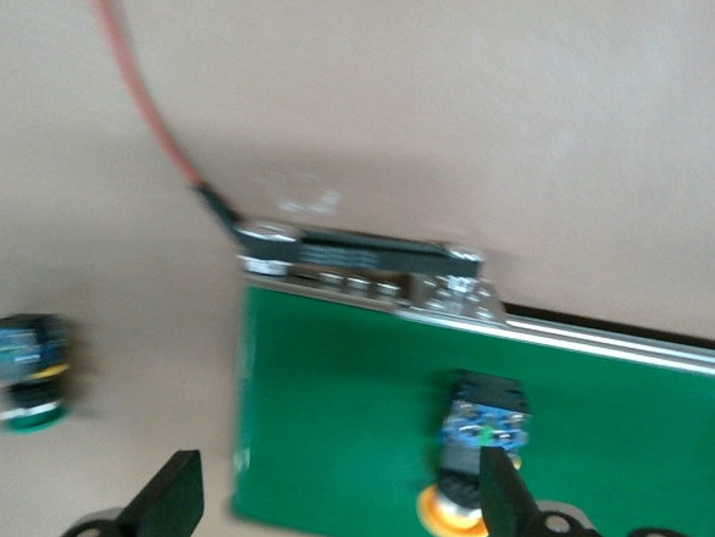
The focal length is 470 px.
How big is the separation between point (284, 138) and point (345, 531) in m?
0.232

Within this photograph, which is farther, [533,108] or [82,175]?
[82,175]

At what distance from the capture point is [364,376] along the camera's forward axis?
0.795ft

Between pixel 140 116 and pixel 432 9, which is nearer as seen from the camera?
pixel 432 9

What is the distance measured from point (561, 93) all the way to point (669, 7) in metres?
0.062

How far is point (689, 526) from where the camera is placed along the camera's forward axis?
241 millimetres

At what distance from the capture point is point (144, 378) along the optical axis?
0.344m

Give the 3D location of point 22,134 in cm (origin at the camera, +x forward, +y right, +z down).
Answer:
(30.0, -20.7, -8.3)

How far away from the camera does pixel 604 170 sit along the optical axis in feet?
0.857

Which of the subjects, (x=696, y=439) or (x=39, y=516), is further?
(x=39, y=516)

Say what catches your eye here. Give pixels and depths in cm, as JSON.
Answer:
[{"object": "green-capped button", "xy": [27, 371], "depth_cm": 32.1}, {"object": "yellow-capped button", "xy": [460, 458], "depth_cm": 23.6}, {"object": "conveyor belt", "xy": [345, 397], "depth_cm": 24.7}]

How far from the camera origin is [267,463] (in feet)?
0.877

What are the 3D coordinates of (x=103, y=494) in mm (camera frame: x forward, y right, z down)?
(383, -206, 184)

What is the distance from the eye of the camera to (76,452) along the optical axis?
0.373m

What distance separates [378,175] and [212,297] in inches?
5.38

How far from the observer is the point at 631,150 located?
0.842 ft

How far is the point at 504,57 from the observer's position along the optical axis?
25.2 centimetres

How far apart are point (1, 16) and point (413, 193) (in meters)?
0.256
